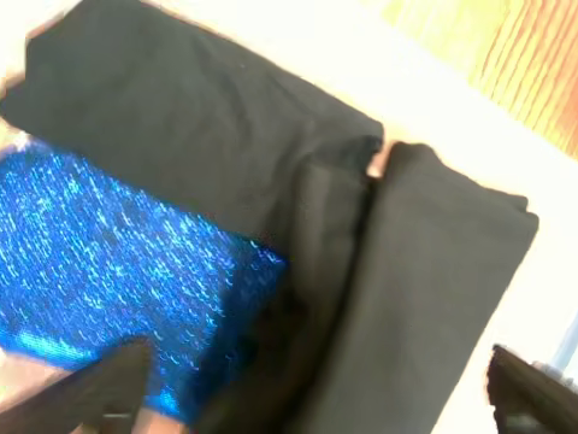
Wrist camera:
For the fingertips to be even with the black cloth at x=104, y=101, the arm must advance 14.9cm.
Relative to the end effector, the black cloth at x=104, y=101 falls on the left.
In gripper coordinates, the vertical delta from the gripper's pointing axis to the black cloth at x=104, y=101 is 3.5cm up.
